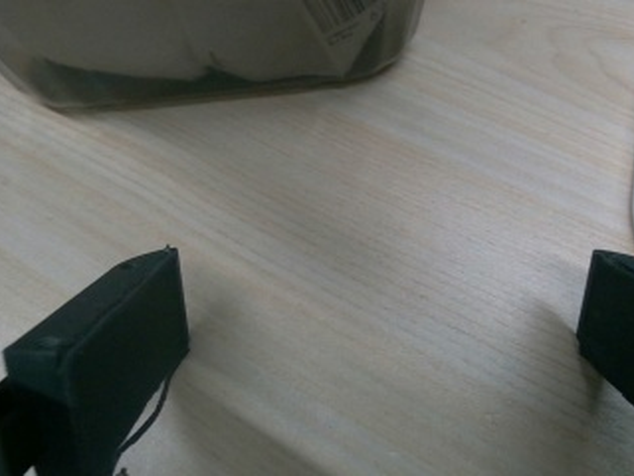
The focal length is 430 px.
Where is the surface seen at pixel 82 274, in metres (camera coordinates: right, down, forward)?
(-0.058, 0.009, 0.110)

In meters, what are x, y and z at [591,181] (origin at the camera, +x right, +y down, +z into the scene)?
(0.076, -0.016, 0.114)

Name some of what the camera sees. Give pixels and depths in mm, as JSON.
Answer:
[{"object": "bin", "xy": [183, 48], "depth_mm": 114}]

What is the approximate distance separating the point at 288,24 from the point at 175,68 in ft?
0.111

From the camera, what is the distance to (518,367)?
9.3 cm

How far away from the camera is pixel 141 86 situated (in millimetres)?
125

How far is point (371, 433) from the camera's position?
0.293 ft

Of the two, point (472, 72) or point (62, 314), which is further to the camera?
point (472, 72)

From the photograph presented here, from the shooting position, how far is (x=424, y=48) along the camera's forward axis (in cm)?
14.0

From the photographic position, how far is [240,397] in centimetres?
9.4

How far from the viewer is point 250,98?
0.133m

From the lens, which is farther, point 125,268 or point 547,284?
point 547,284

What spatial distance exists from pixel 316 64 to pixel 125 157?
0.198 feet

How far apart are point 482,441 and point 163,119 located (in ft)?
0.393

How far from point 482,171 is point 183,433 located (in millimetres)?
98

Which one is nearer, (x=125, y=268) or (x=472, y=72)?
(x=125, y=268)

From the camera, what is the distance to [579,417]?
88 millimetres

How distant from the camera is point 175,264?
8.1 centimetres
